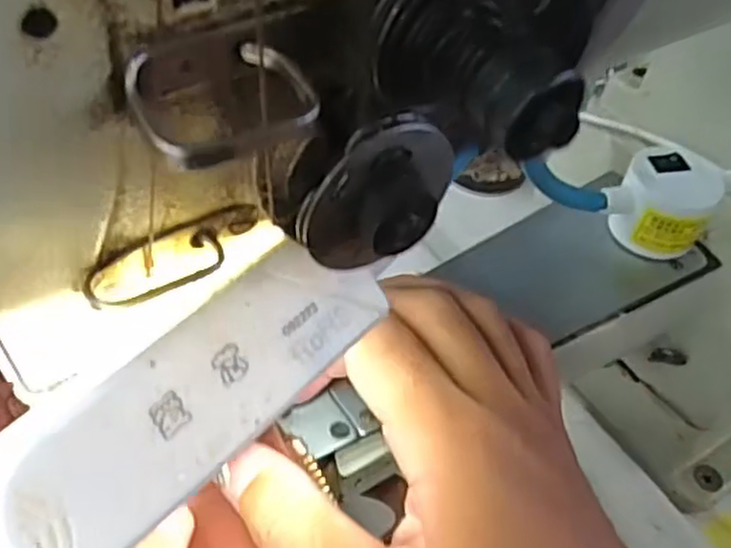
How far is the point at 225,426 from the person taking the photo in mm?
116

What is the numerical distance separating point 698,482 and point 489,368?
9.81 inches

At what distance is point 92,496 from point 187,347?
0.026m

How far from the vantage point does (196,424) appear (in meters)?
0.113

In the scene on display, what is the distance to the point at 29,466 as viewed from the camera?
0.098 meters

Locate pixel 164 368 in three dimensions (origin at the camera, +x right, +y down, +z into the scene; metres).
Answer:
(-0.031, 0.015, 0.112)

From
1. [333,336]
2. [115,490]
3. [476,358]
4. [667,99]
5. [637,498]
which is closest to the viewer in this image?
[115,490]

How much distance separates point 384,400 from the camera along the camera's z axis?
8.03 inches

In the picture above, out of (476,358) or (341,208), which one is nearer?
(341,208)

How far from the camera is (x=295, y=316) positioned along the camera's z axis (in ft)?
0.422

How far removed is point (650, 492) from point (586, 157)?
176 mm

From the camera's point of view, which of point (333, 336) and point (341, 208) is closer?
point (341, 208)

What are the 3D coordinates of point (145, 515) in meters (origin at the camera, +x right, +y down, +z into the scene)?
(-0.032, 0.035, 0.107)

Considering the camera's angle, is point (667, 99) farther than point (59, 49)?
Yes

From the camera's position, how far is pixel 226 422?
0.382ft

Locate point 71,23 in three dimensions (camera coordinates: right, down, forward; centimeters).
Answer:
(-3.1, -2.7, 7.9)

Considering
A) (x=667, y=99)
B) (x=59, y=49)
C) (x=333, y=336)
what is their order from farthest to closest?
(x=667, y=99)
(x=333, y=336)
(x=59, y=49)

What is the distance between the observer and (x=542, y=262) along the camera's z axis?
302mm

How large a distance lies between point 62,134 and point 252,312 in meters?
0.046

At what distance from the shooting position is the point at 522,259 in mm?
300

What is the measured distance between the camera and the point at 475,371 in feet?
0.716

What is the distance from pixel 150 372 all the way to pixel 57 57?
1.92 inches
